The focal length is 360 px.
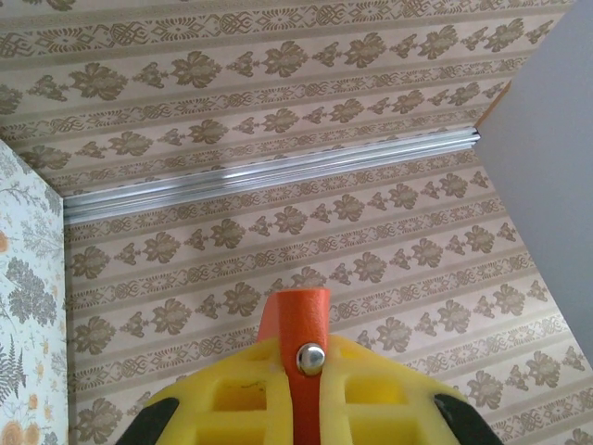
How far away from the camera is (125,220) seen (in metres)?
0.741

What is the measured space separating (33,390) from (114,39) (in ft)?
1.537

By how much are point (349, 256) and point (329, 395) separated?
0.703 meters

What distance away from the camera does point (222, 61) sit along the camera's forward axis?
527mm

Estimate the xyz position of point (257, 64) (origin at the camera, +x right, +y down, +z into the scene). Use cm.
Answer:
(-6.5, -24.2, 54.9)

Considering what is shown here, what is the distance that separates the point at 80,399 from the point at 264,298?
0.351m

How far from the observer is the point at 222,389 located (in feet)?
0.234

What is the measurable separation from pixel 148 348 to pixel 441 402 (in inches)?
26.88

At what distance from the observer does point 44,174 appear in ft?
2.076

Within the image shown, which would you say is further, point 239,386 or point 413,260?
point 413,260

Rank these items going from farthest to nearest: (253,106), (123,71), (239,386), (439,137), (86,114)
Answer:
(439,137) → (253,106) → (86,114) → (123,71) → (239,386)

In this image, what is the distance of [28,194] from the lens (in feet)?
1.845

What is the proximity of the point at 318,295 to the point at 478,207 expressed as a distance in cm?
87.3

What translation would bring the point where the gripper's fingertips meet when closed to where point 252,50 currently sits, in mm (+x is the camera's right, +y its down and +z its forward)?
(-71, -286, 431)

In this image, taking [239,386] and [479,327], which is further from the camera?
[479,327]

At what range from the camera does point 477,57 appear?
2.224 ft

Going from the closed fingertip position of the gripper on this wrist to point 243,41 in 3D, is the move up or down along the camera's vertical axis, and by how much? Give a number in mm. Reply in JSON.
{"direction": "up", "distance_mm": 291}

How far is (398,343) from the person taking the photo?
693 millimetres

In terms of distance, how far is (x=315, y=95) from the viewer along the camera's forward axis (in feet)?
2.129

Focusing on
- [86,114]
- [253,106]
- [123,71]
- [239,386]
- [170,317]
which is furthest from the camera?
[170,317]

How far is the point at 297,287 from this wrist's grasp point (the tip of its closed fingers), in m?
0.632

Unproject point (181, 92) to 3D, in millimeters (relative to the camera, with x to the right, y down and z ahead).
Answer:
(-184, -203, 557)

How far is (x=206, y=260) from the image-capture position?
72.3 centimetres

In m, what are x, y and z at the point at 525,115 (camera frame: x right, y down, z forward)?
(0.605, -0.288, 0.957)

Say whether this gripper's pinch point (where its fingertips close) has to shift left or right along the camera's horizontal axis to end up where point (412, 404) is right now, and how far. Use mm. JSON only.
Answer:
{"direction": "right", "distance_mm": 17}

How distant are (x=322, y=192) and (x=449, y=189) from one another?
1.009ft
